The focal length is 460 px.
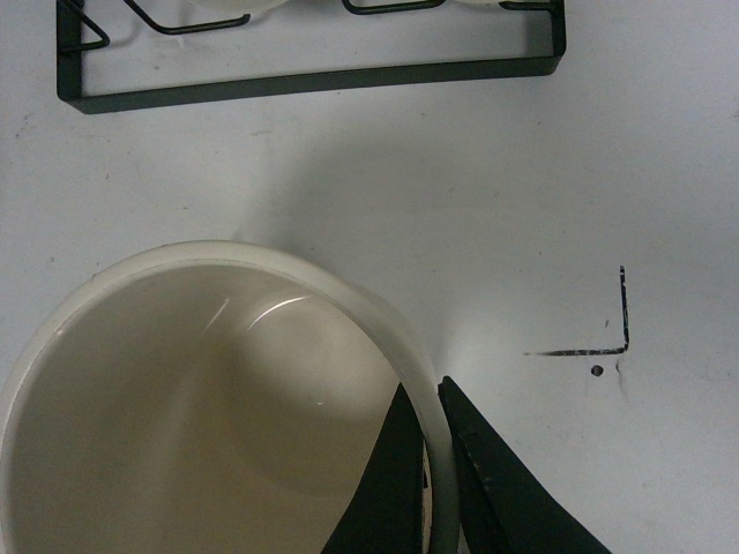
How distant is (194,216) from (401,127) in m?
0.103

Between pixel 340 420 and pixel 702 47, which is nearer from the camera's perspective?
pixel 340 420

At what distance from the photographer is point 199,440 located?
0.484ft

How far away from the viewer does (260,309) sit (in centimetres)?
16.3

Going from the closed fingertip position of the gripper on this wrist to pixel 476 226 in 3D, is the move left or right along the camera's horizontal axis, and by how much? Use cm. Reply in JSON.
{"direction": "right", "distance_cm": 3.8}

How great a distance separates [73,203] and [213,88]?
0.088 m

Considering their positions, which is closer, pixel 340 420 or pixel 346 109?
pixel 340 420

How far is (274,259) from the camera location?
0.082 metres

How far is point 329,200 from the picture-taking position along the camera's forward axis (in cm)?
20.6

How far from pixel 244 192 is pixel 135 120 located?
0.067 meters

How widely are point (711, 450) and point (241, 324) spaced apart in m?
0.189

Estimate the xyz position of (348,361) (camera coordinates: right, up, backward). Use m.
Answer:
(-0.008, -0.028, -0.165)

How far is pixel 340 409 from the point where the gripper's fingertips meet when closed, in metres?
0.069

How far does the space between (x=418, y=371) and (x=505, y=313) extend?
11.9 centimetres

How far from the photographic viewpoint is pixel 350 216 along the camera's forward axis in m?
0.204

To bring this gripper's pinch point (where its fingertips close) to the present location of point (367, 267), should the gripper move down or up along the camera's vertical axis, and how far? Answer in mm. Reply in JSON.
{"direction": "up", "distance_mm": 29}

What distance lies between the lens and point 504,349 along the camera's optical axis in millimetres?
192

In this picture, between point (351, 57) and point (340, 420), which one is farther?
point (351, 57)

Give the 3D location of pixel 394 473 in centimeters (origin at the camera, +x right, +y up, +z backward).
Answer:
(0.4, -2.9, -7.0)

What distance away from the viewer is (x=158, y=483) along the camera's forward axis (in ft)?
0.424

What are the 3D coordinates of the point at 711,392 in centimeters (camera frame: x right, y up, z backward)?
(13.8, -4.4, -18.3)

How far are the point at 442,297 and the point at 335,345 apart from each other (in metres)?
0.056

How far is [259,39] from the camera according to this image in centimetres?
21.1

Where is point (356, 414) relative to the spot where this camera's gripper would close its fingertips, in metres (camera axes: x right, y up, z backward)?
(-0.013, -0.024, -0.063)

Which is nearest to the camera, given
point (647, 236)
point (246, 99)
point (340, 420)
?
point (340, 420)

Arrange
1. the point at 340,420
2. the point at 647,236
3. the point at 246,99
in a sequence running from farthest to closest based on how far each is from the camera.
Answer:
the point at 246,99, the point at 647,236, the point at 340,420

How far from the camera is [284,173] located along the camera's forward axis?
209 millimetres
